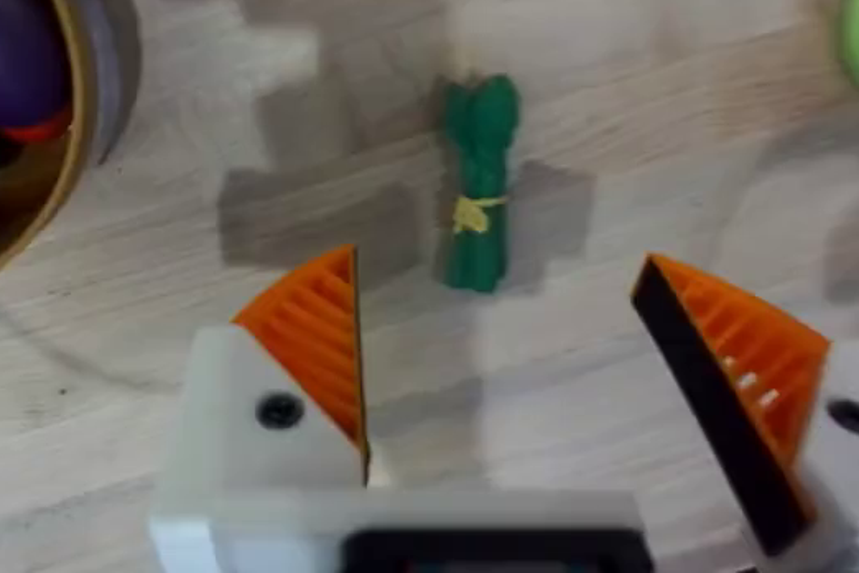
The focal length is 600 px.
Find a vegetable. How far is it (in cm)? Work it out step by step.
Location: (478, 181)
Endpoints: (478, 292), (481, 78)
Size in the image = √((481 − 478)² + (292 − 78)²) = 214 px
Real size ≈ 9.8 cm
Distance from the camera = focal length × real size ÷ size in the image = 600 × 9.8 ÷ 214 = 27.5 cm
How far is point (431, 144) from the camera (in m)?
0.292
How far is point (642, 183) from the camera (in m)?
0.307
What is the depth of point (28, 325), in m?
0.293
